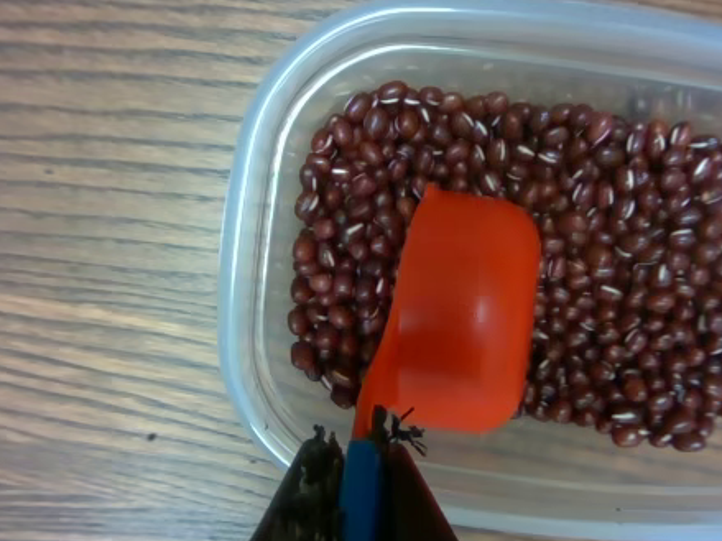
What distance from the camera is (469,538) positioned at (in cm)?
20.2

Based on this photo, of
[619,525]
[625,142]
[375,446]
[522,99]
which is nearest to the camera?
[375,446]

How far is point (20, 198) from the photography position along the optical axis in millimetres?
188

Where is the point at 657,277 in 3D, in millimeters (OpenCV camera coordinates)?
(88, 2, 157)

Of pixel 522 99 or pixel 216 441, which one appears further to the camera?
pixel 216 441

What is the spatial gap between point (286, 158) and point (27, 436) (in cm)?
14.1

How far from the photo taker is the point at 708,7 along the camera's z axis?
0.178 m

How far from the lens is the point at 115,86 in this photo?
18.3 cm

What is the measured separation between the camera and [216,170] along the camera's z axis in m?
0.186

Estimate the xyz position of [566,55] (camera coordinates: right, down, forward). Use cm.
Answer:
(6.8, -7.1, 17.5)

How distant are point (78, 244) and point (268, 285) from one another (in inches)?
2.72

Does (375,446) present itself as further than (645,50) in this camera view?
No

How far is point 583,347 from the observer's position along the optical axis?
165 millimetres

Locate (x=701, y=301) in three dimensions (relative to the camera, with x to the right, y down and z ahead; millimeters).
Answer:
(102, 9, 158)

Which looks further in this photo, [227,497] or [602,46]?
[227,497]

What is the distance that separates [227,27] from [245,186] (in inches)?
2.12

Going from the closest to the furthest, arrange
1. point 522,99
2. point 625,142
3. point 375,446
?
point 375,446
point 625,142
point 522,99

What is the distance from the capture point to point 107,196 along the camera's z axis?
0.188 meters

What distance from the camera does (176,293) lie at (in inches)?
7.53

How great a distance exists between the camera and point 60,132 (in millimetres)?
185

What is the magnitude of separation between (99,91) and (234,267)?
0.248 ft

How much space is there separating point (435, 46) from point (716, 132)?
0.100m

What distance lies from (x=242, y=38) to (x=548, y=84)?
10.4cm
